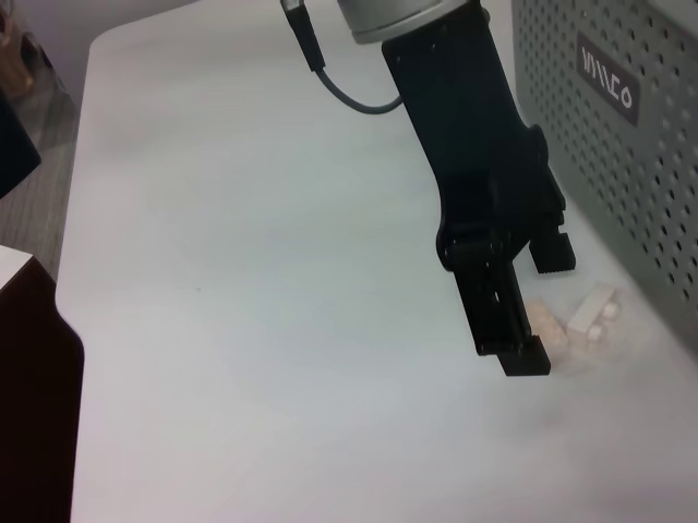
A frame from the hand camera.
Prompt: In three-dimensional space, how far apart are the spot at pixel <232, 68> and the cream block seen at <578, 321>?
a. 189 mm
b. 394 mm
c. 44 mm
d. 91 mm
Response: b

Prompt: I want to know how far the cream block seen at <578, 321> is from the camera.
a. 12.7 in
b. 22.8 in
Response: a

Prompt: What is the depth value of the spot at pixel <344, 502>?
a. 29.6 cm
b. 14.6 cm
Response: a

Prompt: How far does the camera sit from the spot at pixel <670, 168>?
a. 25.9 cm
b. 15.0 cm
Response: a

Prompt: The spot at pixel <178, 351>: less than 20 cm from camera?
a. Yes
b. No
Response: b

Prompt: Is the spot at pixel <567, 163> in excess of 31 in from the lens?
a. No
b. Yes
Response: a

